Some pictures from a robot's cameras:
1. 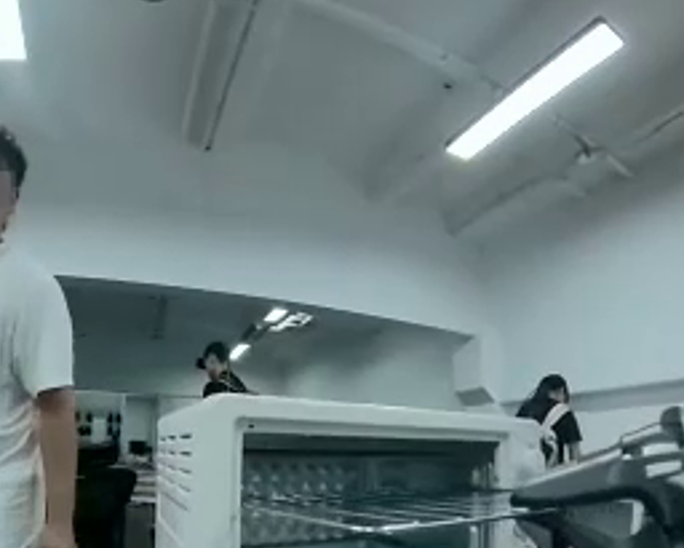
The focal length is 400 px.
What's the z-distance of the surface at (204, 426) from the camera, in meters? 0.26 meters.
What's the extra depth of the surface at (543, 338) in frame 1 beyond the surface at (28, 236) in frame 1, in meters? 1.13 meters.
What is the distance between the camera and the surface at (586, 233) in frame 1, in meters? 3.42 meters.
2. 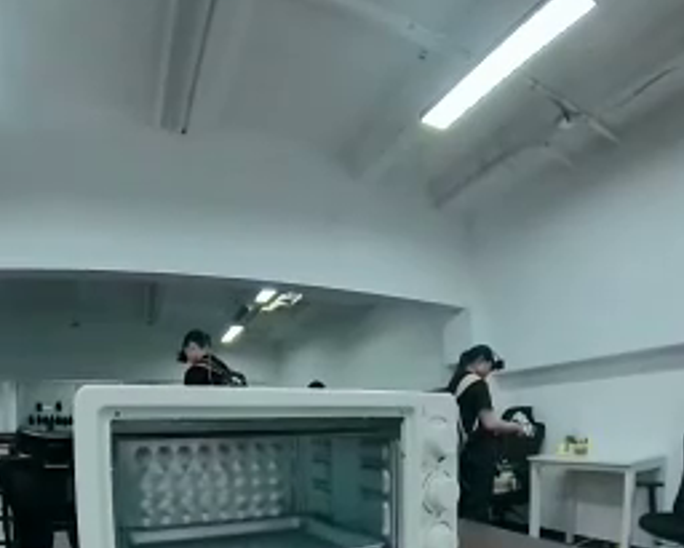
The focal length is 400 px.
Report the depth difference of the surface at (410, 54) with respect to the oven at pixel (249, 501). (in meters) 2.46 meters.
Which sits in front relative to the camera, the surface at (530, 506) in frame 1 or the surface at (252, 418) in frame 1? The surface at (530, 506) in frame 1.
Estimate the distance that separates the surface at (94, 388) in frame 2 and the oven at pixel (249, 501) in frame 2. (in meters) 0.37 meters.
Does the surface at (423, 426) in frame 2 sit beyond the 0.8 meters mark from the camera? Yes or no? No.
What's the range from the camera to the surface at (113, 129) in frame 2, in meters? 2.99 meters.
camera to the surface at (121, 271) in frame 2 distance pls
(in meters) 2.67 meters.
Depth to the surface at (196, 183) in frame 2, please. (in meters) 3.19 meters.
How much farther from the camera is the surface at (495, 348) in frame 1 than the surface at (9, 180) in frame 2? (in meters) 1.52 meters.
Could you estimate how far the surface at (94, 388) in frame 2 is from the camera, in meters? 0.27 meters.
